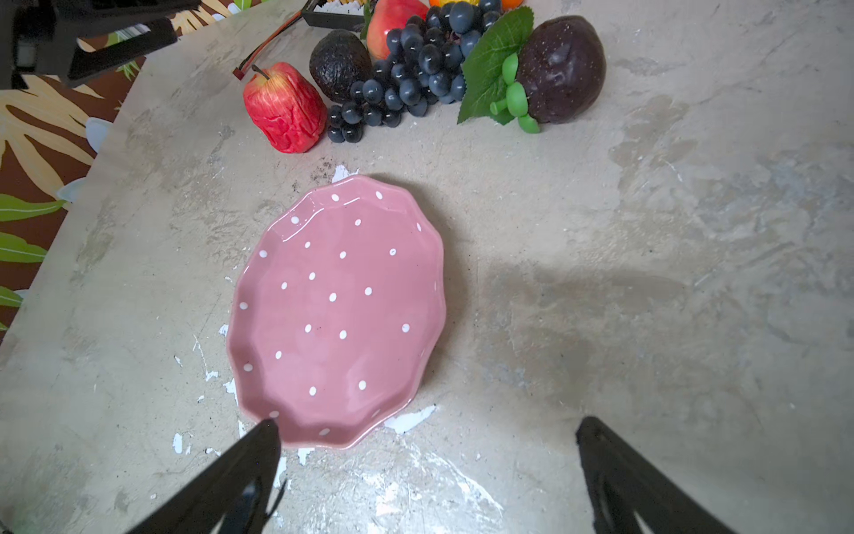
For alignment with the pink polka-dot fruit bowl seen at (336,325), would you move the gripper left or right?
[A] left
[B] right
[A] left
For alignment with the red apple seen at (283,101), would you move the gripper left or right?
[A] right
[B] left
[B] left
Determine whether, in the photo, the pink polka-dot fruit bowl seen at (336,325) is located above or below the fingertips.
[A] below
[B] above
[B] above
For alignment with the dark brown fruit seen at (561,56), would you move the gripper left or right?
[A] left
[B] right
[B] right
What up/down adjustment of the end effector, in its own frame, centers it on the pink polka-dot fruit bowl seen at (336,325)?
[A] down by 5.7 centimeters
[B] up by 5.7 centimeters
[A] down by 5.7 centimeters
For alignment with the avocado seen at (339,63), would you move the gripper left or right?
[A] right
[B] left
[B] left
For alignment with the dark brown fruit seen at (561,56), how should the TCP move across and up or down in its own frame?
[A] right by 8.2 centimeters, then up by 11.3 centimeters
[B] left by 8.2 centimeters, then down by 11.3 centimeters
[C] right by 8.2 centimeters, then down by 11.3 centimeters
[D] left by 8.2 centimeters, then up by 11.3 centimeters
[A] right by 8.2 centimeters, then up by 11.3 centimeters
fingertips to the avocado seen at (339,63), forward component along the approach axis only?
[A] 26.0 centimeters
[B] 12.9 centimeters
[A] 26.0 centimeters
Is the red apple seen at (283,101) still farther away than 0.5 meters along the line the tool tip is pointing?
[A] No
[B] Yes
[A] No
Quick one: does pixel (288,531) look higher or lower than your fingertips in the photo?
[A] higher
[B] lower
[B] lower
